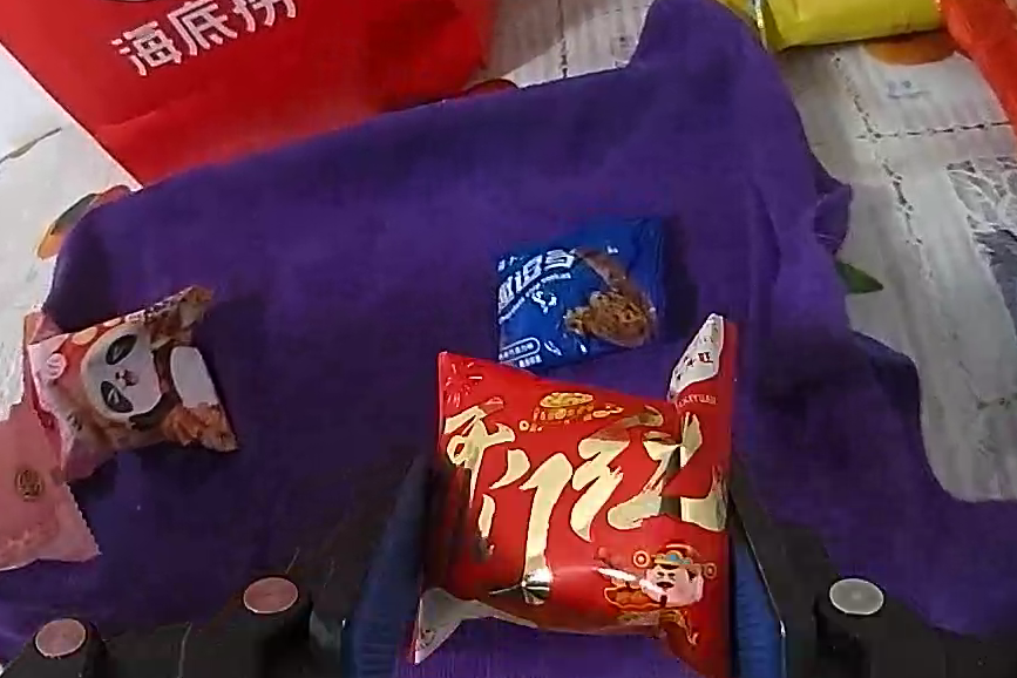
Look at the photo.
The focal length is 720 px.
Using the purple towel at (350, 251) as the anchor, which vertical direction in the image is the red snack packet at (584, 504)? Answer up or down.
Down.

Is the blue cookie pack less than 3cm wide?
Nope.

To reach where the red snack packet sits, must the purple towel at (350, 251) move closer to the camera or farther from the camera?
Closer.

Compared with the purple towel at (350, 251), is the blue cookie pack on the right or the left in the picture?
Right.

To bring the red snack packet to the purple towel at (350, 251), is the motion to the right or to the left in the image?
Left.

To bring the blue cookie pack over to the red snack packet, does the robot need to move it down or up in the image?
Down.

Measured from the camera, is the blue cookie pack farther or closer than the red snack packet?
Farther.

